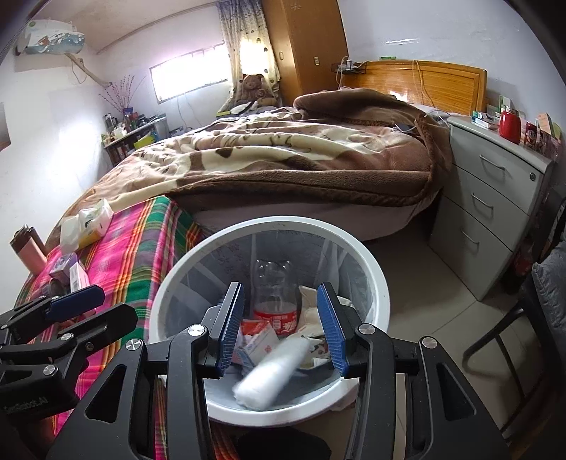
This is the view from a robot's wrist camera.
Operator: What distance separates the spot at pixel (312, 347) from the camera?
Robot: 0.216 meters
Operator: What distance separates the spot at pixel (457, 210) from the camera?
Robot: 0.590 meters
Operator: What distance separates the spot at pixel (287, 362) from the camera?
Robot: 0.187 meters
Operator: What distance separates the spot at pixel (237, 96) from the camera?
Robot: 2.066 meters
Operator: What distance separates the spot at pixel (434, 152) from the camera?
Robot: 0.497 meters
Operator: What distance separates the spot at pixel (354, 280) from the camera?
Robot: 0.234 meters
